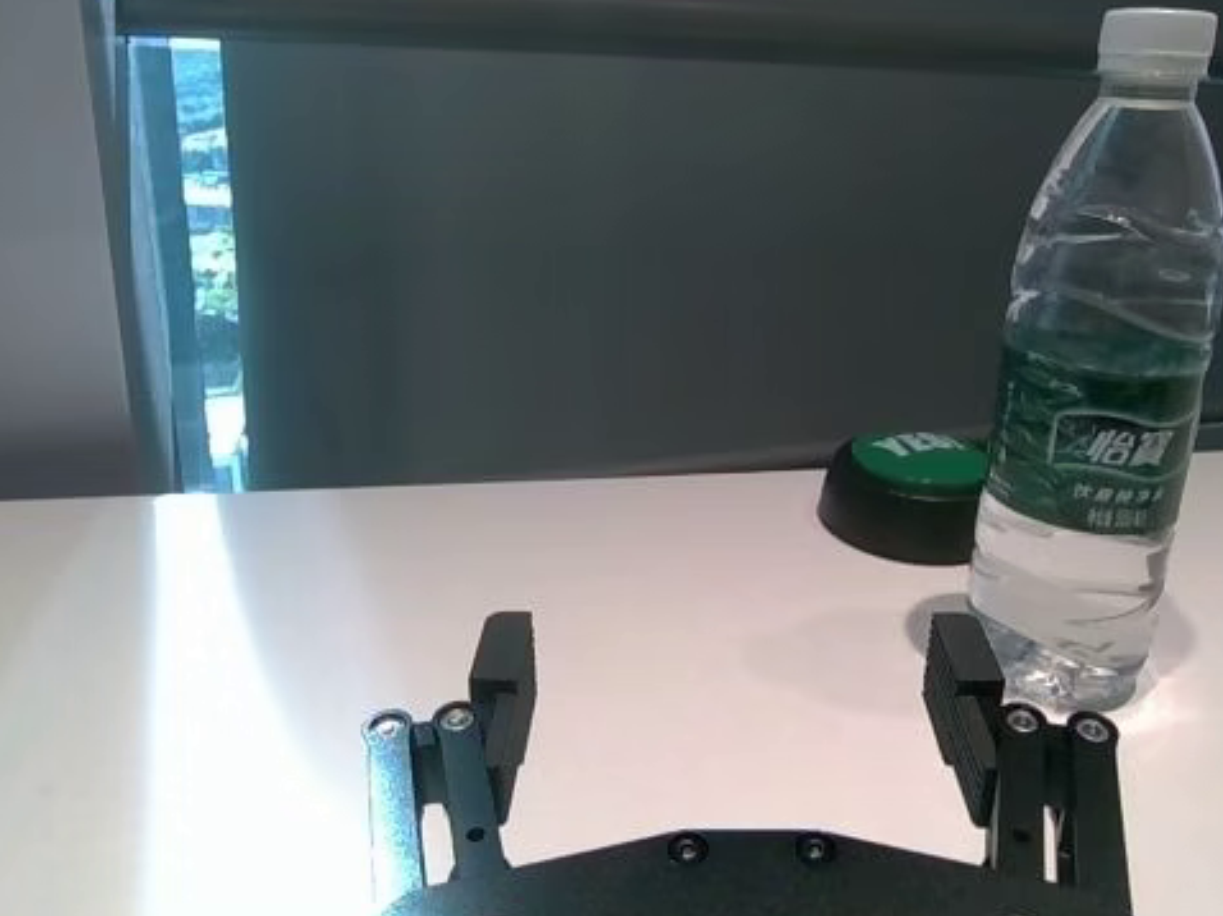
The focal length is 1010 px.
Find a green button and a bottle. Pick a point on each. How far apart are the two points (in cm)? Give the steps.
Green button: at (919, 459), depth ≈ 44.7 cm
Bottle: at (1124, 249), depth ≈ 28.8 cm
Gap across the image ≈ 7.8 cm
Depth gap = 44.7 − 28.8 = 15.9 cm
Straight-line distance = √(gap across the image² + depth gap²) = √(7.8² + 15.9²) = 17.7 cm
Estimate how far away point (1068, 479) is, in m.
0.307
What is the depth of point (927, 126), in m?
1.019
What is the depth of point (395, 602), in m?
0.380
